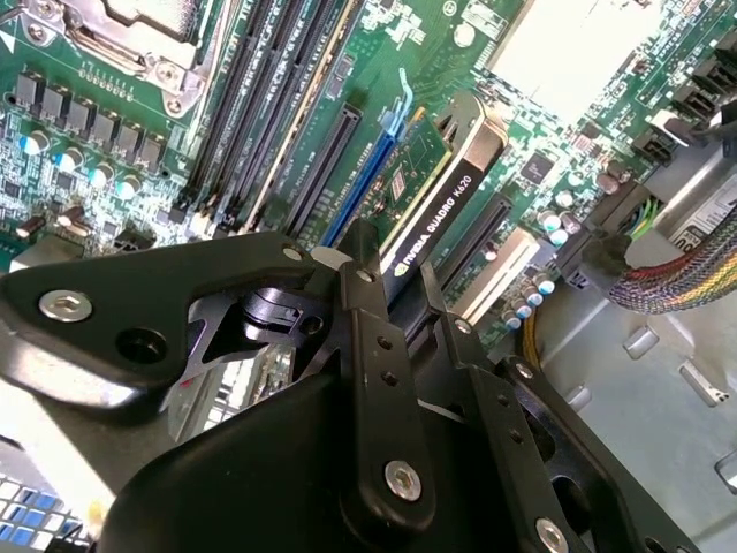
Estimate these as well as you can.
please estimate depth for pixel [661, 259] 19.7 centimetres
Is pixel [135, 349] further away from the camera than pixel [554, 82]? no
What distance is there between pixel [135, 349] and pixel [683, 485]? 17.4 centimetres
